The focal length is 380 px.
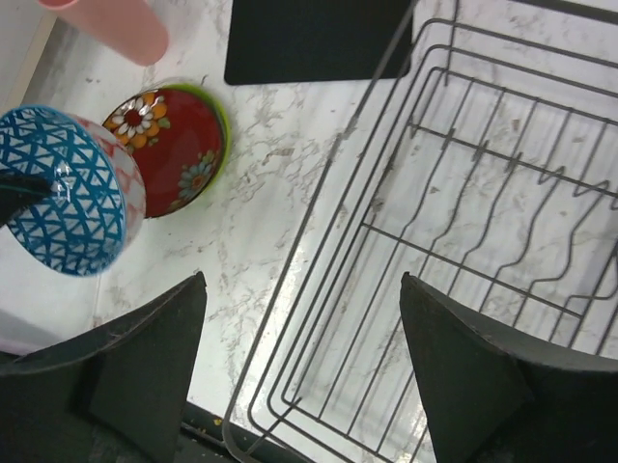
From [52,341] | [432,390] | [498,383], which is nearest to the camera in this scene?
[498,383]

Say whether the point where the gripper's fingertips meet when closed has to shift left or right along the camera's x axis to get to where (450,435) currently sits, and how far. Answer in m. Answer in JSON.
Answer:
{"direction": "right", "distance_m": 0.040}

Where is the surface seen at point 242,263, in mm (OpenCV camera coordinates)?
(-71, 35, 420)

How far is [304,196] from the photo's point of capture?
1.350ft

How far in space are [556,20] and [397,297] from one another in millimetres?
315

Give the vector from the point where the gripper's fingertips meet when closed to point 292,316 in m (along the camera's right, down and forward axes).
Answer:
(-0.014, 0.069, 0.251)

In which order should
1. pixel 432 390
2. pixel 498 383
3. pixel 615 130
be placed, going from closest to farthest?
pixel 498 383
pixel 432 390
pixel 615 130

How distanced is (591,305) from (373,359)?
203 millimetres

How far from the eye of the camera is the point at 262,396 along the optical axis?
399mm

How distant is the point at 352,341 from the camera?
0.383 meters

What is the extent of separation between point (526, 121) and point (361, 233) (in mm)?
194

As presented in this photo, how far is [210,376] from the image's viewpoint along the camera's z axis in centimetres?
41.5

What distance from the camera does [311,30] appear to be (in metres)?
0.430

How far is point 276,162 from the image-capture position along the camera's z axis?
42.4 cm

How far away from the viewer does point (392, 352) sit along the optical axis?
0.372 meters

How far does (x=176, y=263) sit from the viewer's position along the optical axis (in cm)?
44.0

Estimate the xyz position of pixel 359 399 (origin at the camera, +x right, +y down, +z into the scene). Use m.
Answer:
(0.052, 0.167, 0.375)

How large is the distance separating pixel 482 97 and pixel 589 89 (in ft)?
0.308

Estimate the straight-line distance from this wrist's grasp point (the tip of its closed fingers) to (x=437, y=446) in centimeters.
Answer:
7.0

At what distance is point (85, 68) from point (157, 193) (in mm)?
236

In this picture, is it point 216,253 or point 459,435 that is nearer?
point 459,435

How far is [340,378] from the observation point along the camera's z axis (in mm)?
382

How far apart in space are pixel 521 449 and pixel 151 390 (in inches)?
3.33

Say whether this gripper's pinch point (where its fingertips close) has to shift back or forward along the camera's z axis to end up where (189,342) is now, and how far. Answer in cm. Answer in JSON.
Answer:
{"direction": "back", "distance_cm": 2.2}

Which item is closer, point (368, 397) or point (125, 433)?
point (125, 433)

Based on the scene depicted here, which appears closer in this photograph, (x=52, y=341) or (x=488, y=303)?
(x=488, y=303)

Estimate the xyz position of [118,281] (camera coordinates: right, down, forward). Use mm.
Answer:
(-230, 59, 457)
